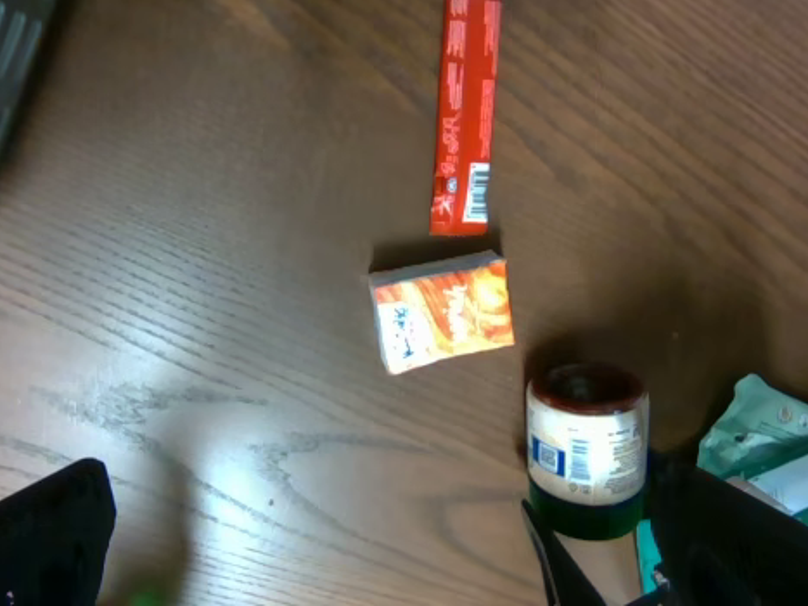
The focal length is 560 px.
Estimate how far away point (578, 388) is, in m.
0.322
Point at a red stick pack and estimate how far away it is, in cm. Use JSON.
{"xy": [471, 14], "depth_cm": 28.4}
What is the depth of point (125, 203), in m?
0.286
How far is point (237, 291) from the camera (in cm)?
30.8
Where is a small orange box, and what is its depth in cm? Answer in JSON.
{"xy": [440, 300], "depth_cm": 29.6}
